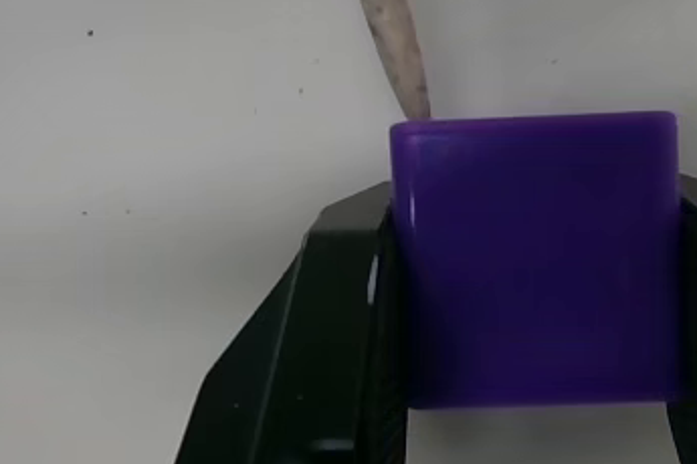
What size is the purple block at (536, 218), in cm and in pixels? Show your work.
Actual size: about 2.9 cm
Endpoints: (533, 117), (543, 403)
Size in the image = sqrt((543 - 533)^2 + (403 - 117)^2) = 286 px
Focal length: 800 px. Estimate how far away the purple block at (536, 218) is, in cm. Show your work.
Depth = focal length * actual size / size in the image = 800 * 2.9 / 286 = 8.1 cm
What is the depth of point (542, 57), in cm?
10.9
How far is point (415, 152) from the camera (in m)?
0.080
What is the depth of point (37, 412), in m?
0.102
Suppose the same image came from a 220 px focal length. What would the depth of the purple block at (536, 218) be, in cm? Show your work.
Depth = focal length * actual size / size in the image = 220 * 2.9 / 286 = 2.2 cm
